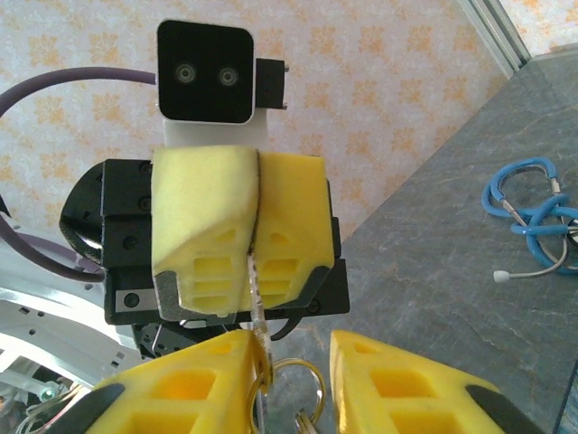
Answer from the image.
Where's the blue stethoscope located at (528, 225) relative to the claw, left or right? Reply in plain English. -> To bring the tool in line with the blue stethoscope located at (528, 225), nudge it right.
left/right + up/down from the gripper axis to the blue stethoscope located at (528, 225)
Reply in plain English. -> Aligning the claw with the blue stethoscope located at (528, 225) in the gripper's frame takes 22.9cm to the right and 8.6cm down.
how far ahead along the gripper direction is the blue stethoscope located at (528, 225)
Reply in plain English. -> The forward offset of the blue stethoscope located at (528, 225) from the gripper's fingertips along the tool axis is 23.2cm.
